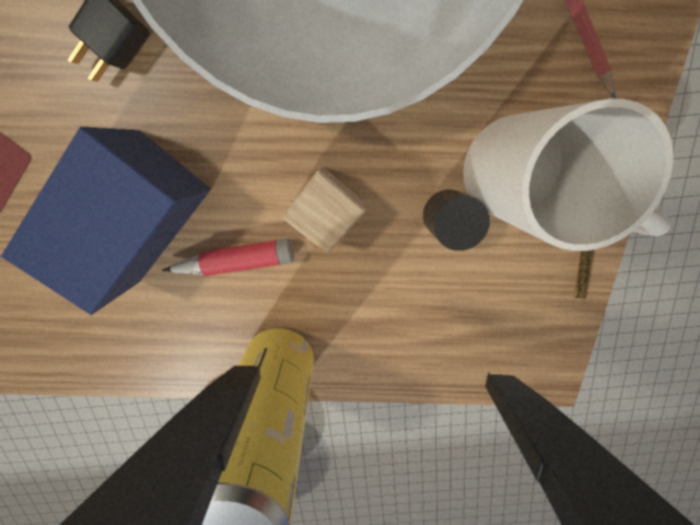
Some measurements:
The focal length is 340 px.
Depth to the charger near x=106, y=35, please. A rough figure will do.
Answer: Maybe 7 inches.
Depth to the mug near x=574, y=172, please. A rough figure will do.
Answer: Maybe 8 inches.
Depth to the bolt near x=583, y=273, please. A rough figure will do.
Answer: Maybe 10 inches.
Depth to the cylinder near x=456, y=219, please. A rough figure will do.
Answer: Maybe 8 inches.
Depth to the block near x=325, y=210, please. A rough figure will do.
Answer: Maybe 8 inches.
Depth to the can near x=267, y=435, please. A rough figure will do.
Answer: Maybe 7 inches.
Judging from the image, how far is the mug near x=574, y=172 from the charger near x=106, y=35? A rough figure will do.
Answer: That's roughly 11 inches.
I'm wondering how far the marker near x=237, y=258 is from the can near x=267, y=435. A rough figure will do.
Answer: About 4 inches.
